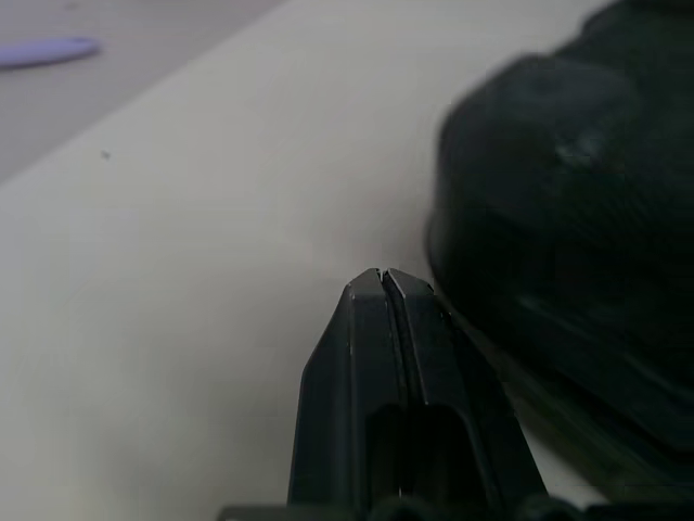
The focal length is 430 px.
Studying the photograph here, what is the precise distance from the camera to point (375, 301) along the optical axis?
7.5 cm

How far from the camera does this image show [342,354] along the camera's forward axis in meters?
0.067

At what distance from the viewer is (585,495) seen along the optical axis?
3.03 inches

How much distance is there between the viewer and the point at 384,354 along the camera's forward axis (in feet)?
0.209

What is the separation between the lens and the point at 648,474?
0.208 ft

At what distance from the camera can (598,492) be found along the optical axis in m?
0.076

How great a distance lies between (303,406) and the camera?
0.203ft

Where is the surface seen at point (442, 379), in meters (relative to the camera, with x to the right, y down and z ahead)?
(0.014, 0.017, 0.061)

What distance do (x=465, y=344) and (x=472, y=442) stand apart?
1.7 centimetres

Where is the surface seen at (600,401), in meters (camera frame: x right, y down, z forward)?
(0.040, 0.022, 0.066)

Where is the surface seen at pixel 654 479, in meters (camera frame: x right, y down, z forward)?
(0.046, 0.032, 0.063)

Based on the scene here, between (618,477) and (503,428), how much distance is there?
0.029 m

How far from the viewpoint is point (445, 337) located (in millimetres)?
68

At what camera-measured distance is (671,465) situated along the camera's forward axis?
6.0 cm
